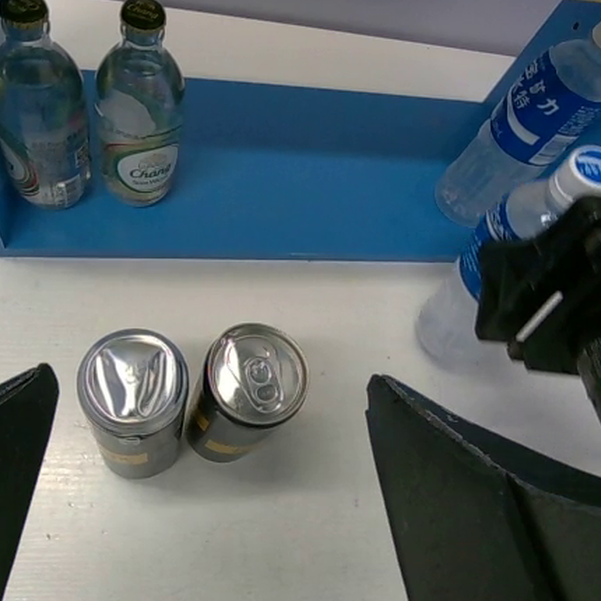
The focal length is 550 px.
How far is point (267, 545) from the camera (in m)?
0.39
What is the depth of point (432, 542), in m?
0.10
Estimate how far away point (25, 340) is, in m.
0.42
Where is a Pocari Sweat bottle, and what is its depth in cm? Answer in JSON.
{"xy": [563, 91], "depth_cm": 38.7}
